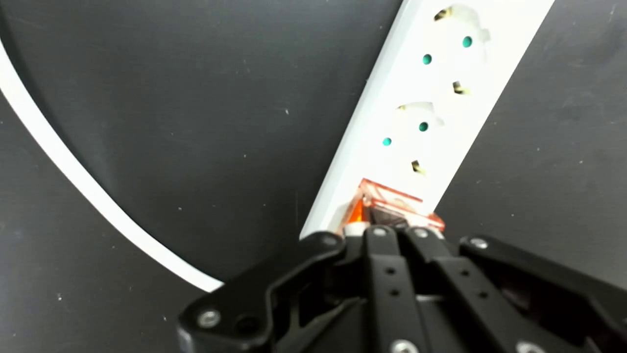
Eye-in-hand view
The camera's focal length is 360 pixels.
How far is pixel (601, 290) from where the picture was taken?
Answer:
9.8 cm.
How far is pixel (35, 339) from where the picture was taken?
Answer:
23.9 cm.
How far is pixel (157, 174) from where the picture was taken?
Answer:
20.2 cm.
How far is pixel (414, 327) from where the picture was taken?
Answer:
7.5 cm.
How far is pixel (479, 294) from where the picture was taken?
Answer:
8.9 cm.
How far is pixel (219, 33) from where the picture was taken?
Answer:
17.7 cm.
